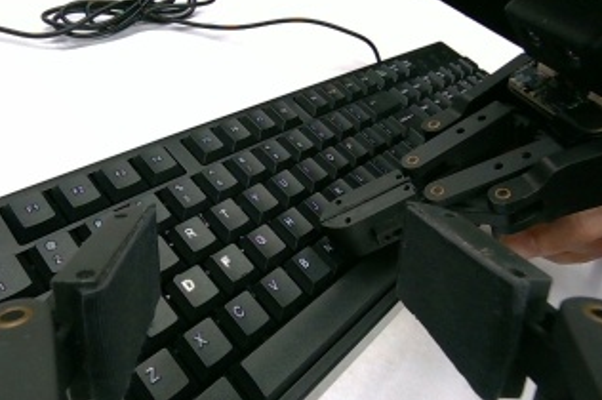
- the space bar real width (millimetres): 17
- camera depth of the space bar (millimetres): 147
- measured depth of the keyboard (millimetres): 161
